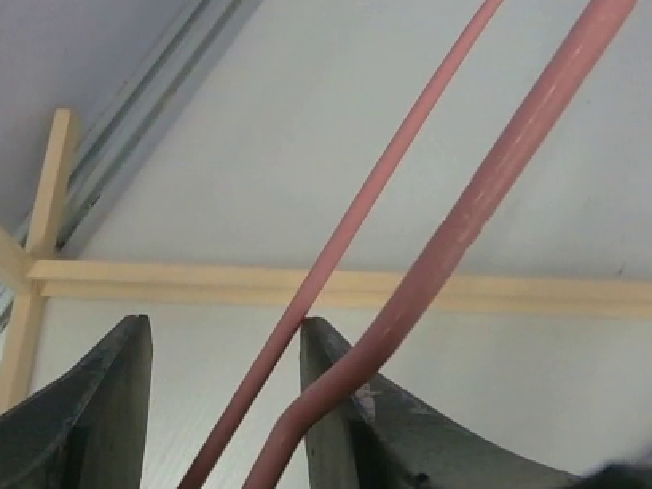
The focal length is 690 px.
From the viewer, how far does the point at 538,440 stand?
1.470ft

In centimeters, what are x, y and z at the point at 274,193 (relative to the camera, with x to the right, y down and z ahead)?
(-3.9, -3.7, 49.9)

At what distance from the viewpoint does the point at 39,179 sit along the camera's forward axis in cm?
52.4

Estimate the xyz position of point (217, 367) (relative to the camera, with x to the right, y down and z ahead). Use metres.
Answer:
(-0.073, 0.082, 0.453)

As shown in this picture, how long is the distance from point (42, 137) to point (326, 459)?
464mm

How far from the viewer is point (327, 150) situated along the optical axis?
51.3 centimetres

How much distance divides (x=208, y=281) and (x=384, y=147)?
0.565 feet

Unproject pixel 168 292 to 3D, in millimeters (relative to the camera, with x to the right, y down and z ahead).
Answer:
(-107, 32, 454)

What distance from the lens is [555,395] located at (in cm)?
45.8

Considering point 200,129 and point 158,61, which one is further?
point 158,61

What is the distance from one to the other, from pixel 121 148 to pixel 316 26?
0.597 ft

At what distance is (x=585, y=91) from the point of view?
21.16 inches

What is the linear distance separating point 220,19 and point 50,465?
54.8 cm

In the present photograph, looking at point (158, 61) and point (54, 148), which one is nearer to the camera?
point (54, 148)

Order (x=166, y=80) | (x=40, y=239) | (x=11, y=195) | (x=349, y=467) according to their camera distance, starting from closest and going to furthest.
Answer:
(x=349, y=467) → (x=40, y=239) → (x=11, y=195) → (x=166, y=80)

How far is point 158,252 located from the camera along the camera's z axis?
478 mm

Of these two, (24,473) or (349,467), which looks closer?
(24,473)

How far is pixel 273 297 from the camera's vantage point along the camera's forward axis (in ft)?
1.512

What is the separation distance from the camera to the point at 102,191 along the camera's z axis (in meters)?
0.502

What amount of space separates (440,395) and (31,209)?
335mm

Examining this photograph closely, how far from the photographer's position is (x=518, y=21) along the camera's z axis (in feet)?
1.830

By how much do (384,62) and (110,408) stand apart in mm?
480

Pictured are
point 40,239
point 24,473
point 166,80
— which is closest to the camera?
point 24,473
